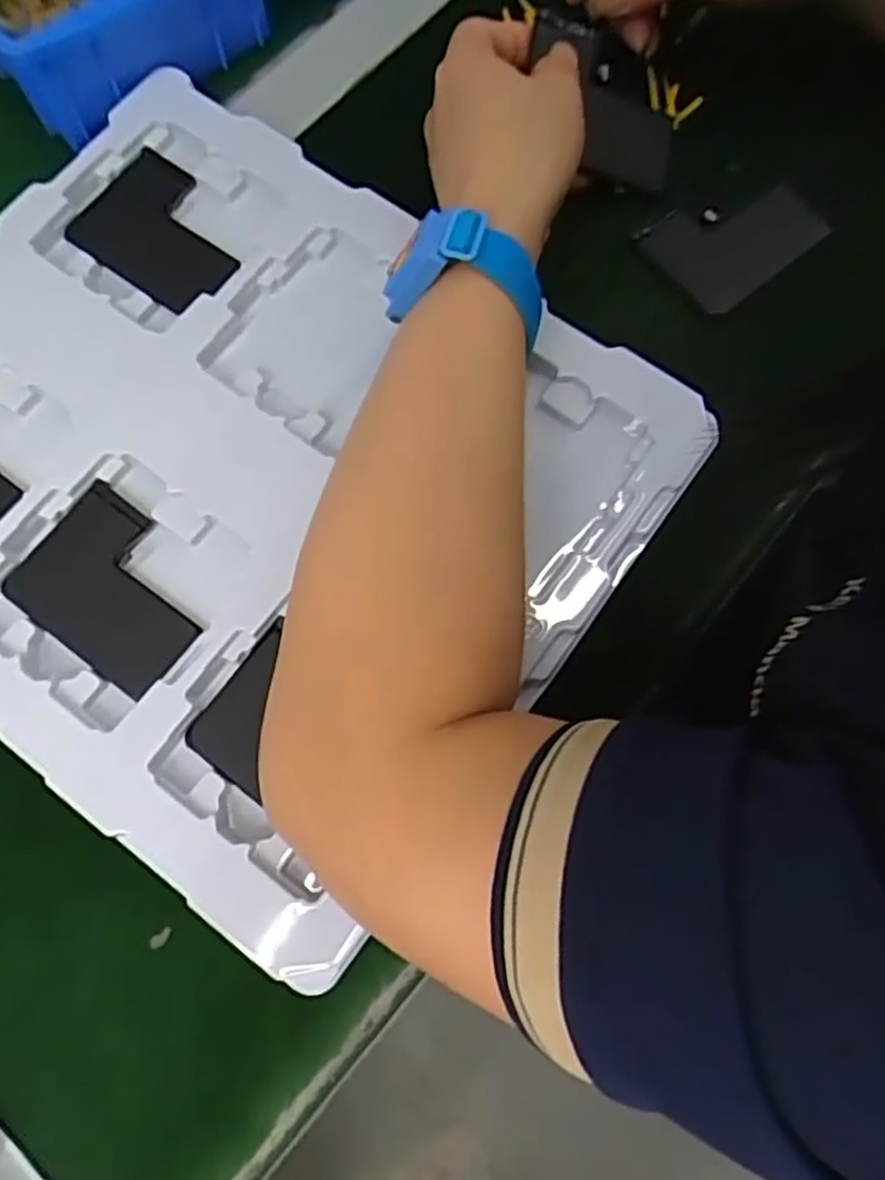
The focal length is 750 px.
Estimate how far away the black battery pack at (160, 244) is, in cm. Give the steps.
Edges: (108, 185), (216, 293)
True size ~ 7.2 cm
Size in the image = sqrt((216 - 108)**2 + (293 - 185)**2) = 153 px
Depth = focal length * true size / size in the image = 750 * 7.2 / 153 = 35.3 cm
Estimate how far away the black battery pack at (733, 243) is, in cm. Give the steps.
Edges: (671, 281), (790, 190)
True size ~ 7.1 cm
Size in the image = sqrt((790 - 671)**2 + (281 - 190)**2) = 150 px
Depth = focal length * true size / size in the image = 750 * 7.1 / 150 = 35.5 cm
